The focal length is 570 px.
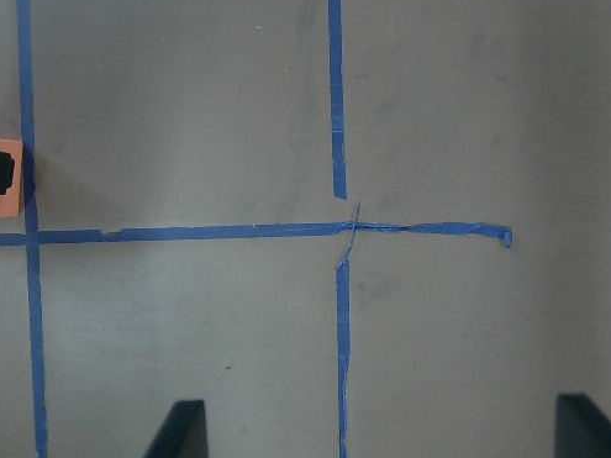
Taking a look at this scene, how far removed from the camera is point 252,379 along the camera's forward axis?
463mm

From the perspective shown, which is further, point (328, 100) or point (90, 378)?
point (90, 378)

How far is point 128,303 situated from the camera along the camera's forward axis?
18.12 inches

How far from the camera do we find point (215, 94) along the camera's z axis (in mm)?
442

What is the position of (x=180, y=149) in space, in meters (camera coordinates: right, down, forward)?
(-0.096, -0.061, 0.447)

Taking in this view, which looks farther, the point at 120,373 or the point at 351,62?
the point at 120,373

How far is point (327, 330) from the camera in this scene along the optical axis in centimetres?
45.7

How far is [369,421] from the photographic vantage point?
463 mm

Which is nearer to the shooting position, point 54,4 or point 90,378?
point 54,4

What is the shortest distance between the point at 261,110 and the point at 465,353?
25.1 centimetres

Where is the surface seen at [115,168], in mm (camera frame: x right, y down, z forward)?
(-147, -47, 450)

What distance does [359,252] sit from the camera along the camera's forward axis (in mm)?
450

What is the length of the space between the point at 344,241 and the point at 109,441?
0.810 ft

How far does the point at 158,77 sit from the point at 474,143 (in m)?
0.249

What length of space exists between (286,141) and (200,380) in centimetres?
20.1

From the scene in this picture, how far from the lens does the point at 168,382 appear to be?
0.466m

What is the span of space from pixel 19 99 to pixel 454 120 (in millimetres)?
336

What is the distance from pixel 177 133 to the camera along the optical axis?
0.446m

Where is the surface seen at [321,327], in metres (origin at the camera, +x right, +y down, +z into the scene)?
(0.013, 0.078, 0.457)

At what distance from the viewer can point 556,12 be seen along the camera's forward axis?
0.425m

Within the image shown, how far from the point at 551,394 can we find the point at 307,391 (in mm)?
195
